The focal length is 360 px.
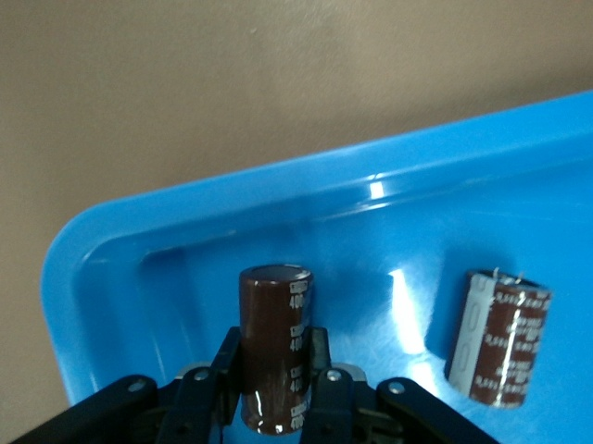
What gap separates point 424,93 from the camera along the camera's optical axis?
14.9cm

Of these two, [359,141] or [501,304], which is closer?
[501,304]

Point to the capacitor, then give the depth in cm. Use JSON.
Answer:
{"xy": [275, 347], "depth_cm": 13.2}

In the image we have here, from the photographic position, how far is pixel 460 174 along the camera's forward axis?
0.445 ft

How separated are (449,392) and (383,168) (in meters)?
0.109

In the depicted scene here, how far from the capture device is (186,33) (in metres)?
0.152

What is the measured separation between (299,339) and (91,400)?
69 mm

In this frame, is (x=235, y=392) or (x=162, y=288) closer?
(x=235, y=392)

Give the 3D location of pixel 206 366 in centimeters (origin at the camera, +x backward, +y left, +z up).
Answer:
(-12.7, 3.3, -5.0)

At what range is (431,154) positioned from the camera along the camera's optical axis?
11.9cm

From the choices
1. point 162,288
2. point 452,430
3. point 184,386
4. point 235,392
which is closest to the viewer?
point 452,430

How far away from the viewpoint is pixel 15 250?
0.548 feet

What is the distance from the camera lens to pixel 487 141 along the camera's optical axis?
11.8 centimetres

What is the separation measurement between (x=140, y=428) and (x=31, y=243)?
112mm

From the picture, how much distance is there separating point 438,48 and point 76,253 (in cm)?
16.3

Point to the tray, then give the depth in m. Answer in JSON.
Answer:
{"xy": [111, 268], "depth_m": 0.143}

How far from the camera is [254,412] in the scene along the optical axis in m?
0.137

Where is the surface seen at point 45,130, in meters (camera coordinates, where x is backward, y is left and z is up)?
(-0.160, 0.114, 0.043)

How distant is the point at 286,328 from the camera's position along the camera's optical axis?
132 mm
